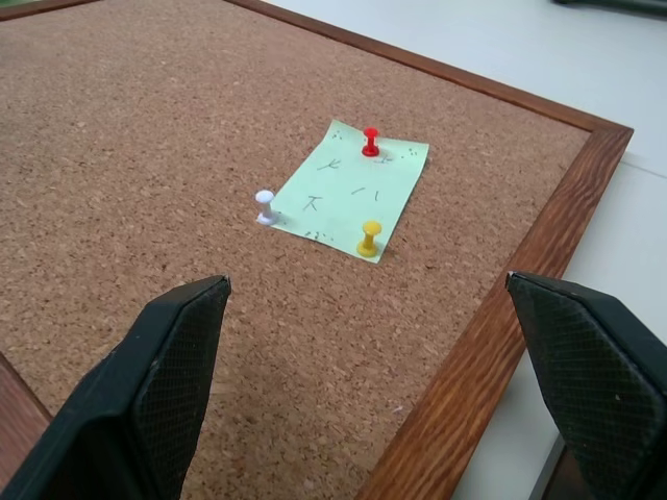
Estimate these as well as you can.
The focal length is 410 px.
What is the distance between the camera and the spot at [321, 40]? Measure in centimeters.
29.0 cm.
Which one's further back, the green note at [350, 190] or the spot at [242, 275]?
The green note at [350, 190].
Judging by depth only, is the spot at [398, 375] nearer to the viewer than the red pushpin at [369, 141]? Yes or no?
Yes.
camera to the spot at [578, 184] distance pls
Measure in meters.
0.184 m.
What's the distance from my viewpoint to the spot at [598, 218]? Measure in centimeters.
18.7 cm.
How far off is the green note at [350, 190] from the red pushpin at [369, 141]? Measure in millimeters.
32 mm.
